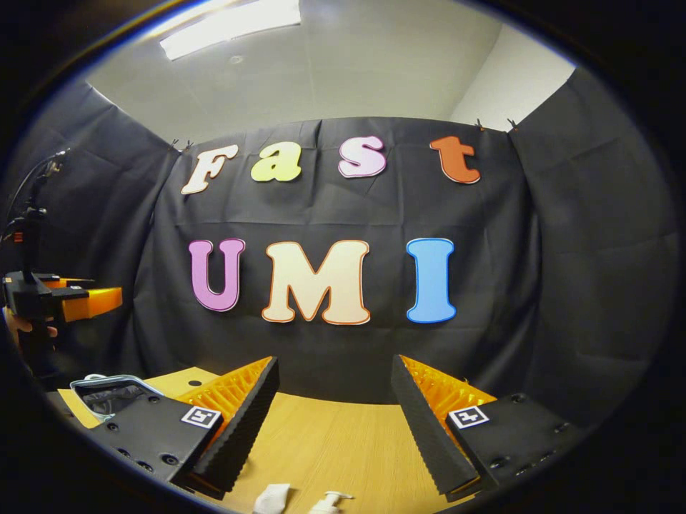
Operator: Of the point at (253, 386) and the point at (415, 177), which lies nearer to the camera? Tell me briefly.
Robot: It's the point at (253, 386).
Operator: From the camera's viewpoint, is the point at (209, 302) closer in than the point at (449, 323)?
Robot: no
Operator: Quick sanity check: the point at (236, 160) more than 2.1 metres out from the camera?
Robot: no
Operator: Which lies at the greater depth: the point at (317, 420) or the point at (501, 158)? Tell me briefly.
Robot: The point at (501, 158).
Operator: If I drew a straight line from the point at (415, 177) to the point at (501, 158), how long would it be? Tell me briefly.
Robot: 0.475 metres or so.
Operator: Taking depth into account, what's the distance between the point at (236, 160) and the point at (317, 420)? Tell me briefly.
Robot: Roughly 1.340 metres in a straight line.
